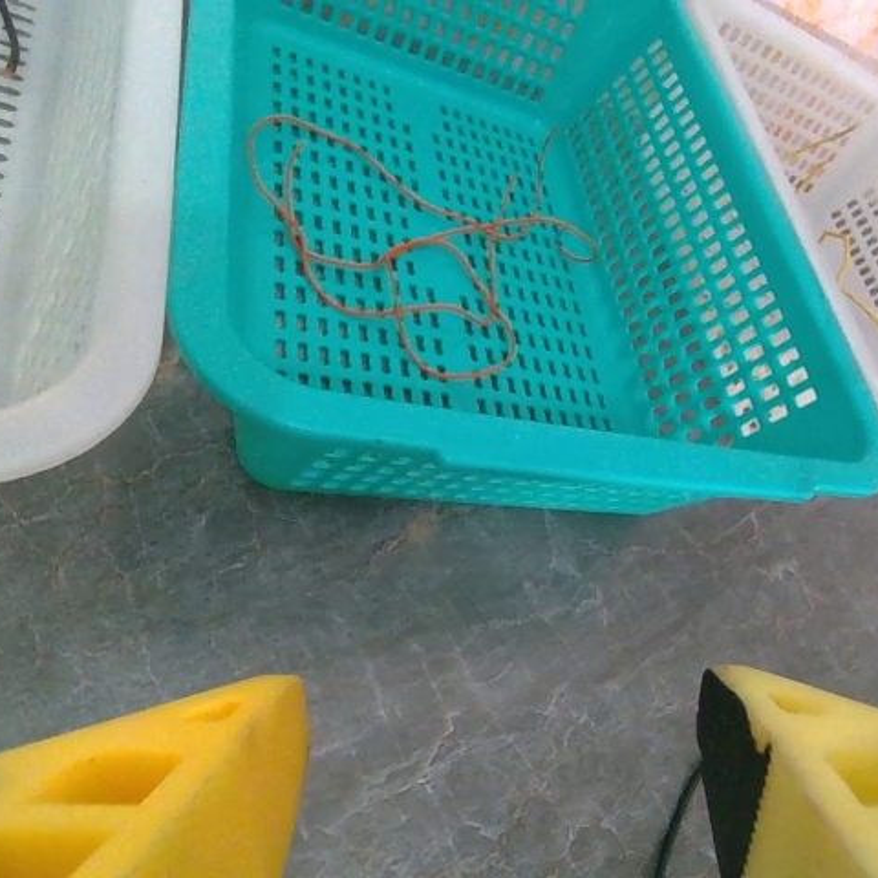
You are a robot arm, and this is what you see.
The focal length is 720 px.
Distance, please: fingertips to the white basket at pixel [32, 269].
~238 millimeters

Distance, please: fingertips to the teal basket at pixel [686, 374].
~282 millimeters

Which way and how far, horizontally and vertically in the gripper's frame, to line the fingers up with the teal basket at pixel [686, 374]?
right: 90 millimeters and down: 52 millimeters

